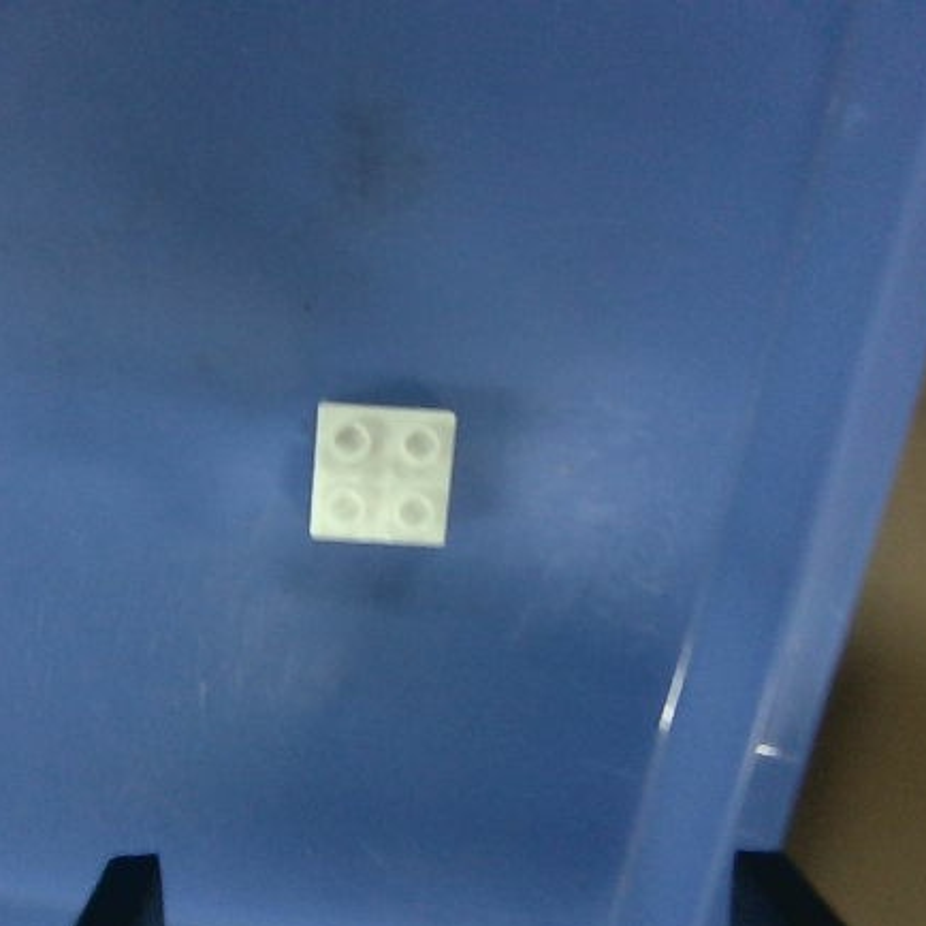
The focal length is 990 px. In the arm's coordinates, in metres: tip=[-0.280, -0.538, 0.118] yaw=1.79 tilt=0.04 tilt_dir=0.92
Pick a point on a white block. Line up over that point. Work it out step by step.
White block: at (385, 459)
Where the gripper would land: (410, 655)
Gap right in the picture: about -0.006 m
Gap up in the picture: about 0.059 m
Picture right, in the arm's axes = (cos(yaw), sin(yaw)) = (cos(1.79), sin(1.79)) = (-0.217, 0.976)
Picture up, in the arm's axes = (-sin(yaw), cos(yaw)) = (-0.976, -0.217)
Move = gap right * picture right + gap up * picture up = -0.006 * (-0.217, 0.976) + 0.059 * (-0.976, -0.217) = (-0.056, -0.019) m
Target = tip + move = (-0.280, -0.538) + (-0.056, -0.019) = (-0.336, -0.557) m
Length of the move = sqrt((-0.056)^2 + (-0.019)^2) = 0.059 m
Lined up already (within 0.02 m)? 0.059 >= 0.02, so no
